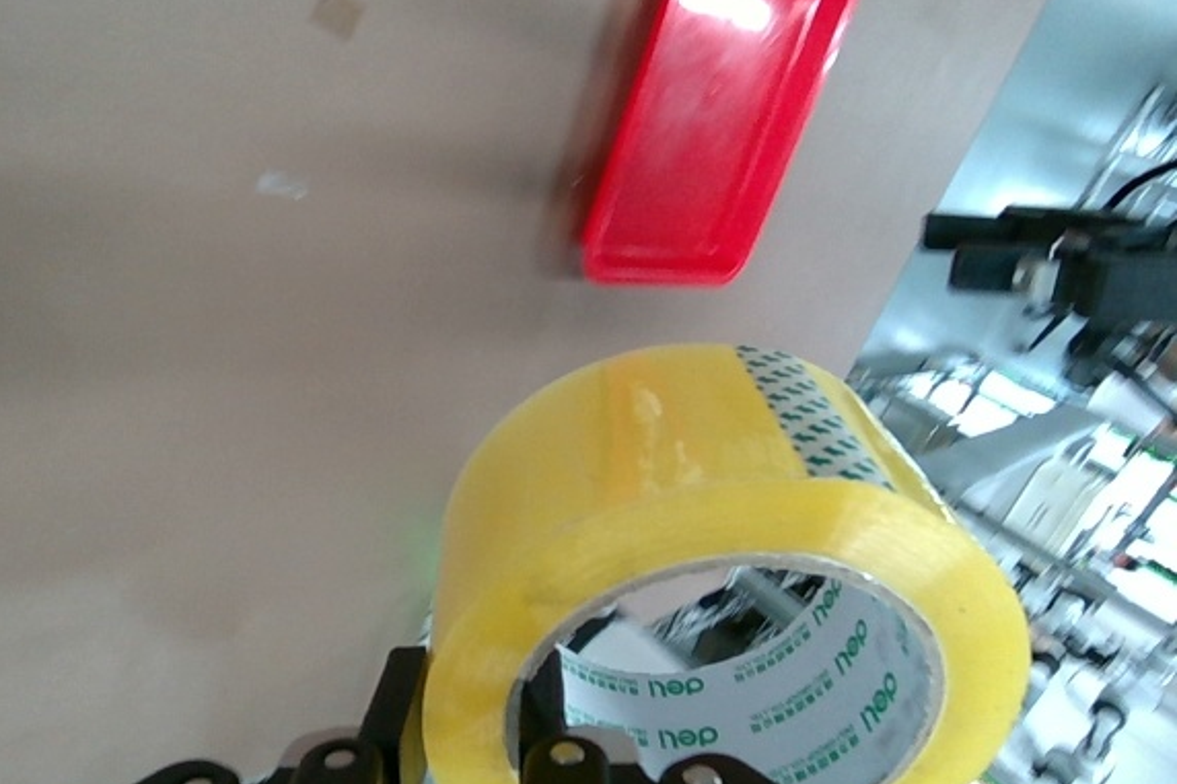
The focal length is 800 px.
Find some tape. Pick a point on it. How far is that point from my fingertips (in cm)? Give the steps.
Where the fingertips would meet: pixel (475, 693), depth ≈ 16.4 cm
Tape: pixel (704, 464), depth ≈ 13.1 cm
Forward = object depth − fingertip depth = 13.1 − 16.4 = -3.3 cm
Right of the fingertips ≈ 4.0 cm
Down from the fingertips ≈ -5.0 cm
Straight-line distance = √(forward² + right² + down²) = √((-3.3)² + 4.0² + (-5.0)²) = 7.2 cm
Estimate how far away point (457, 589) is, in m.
0.144
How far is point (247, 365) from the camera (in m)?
0.583
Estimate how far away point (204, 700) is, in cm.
73.3
